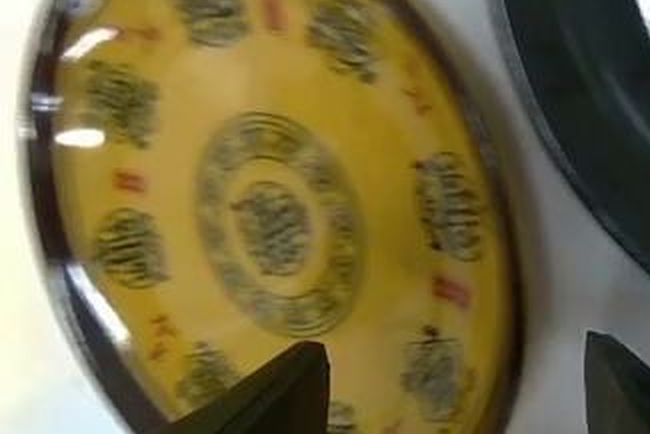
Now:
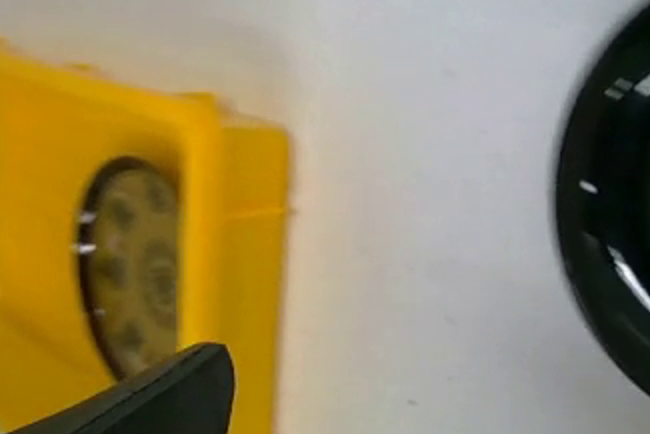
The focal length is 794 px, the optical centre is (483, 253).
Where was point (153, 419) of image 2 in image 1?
on the gripper
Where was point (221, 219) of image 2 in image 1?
out of view
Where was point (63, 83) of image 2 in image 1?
out of view
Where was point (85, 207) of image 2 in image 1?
out of view
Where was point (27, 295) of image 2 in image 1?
out of view
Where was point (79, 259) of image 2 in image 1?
out of view
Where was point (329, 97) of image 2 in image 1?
out of view
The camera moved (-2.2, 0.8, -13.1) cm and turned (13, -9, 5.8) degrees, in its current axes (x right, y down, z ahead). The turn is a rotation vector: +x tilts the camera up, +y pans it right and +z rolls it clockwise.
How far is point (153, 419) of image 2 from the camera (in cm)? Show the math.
In image 1: it moves with the camera, so can't triangulate
Depth by eye ~ 11.4 cm
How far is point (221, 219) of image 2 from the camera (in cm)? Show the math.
In image 1: out of view, so can't triangulate
Depth by eye ~ 34.7 cm
